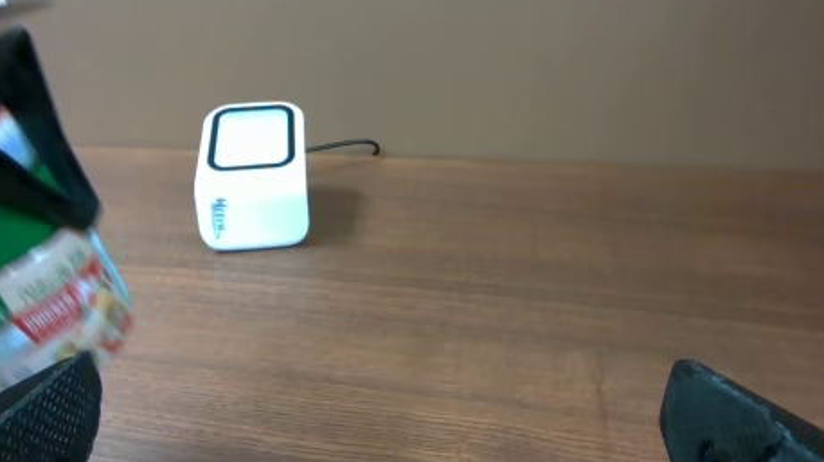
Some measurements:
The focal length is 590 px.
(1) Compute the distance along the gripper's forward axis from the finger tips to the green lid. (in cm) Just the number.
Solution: 10.3
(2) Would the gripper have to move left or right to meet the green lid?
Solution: left
